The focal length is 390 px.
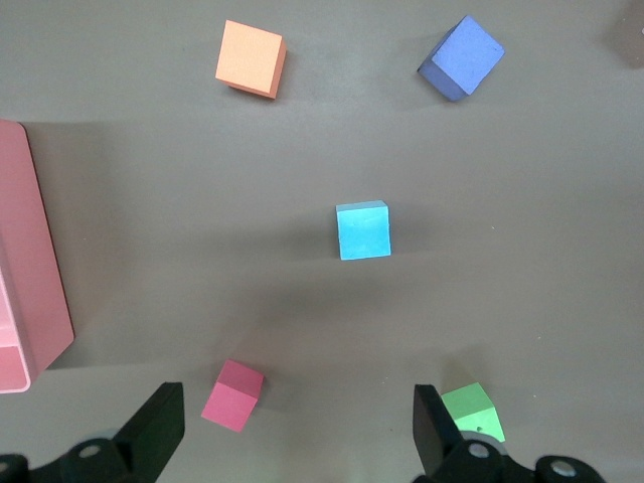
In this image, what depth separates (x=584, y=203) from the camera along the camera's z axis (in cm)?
52.3

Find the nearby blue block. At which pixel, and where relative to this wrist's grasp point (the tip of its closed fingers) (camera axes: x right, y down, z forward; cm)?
(363,229), offset (5.6, -8.1, 29.7)

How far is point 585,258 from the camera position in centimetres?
54.2

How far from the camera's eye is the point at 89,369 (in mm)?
566

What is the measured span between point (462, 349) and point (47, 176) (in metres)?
0.615

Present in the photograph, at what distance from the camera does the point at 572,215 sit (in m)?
0.527

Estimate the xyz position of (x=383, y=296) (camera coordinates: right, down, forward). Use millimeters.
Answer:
(83, 71, 549)

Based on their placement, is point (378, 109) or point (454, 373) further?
point (454, 373)

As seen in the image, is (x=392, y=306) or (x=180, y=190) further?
(x=392, y=306)

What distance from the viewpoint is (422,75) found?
0.479m

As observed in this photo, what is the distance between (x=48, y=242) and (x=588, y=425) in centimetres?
83.7

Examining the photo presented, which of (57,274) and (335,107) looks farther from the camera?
(57,274)

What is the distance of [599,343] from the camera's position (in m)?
0.575

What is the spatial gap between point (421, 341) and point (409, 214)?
189 mm

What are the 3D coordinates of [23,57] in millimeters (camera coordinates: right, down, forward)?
(-362, -226, 465)

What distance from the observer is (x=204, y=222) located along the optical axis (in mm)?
518

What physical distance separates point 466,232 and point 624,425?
0.420m

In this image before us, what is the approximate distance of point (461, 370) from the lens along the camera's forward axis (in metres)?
0.581
